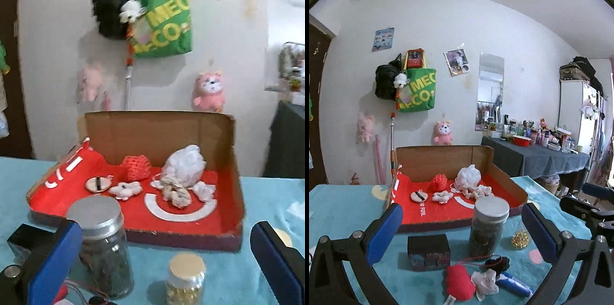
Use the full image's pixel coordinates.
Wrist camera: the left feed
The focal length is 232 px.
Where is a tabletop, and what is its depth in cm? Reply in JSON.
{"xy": [279, 206], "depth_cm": 40.8}
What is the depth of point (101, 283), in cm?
22.9
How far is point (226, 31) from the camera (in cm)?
114.4
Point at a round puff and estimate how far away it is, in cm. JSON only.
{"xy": [97, 183], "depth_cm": 47.7}
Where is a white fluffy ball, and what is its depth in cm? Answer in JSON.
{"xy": [186, 165], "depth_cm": 45.9}
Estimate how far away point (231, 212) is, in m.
0.375
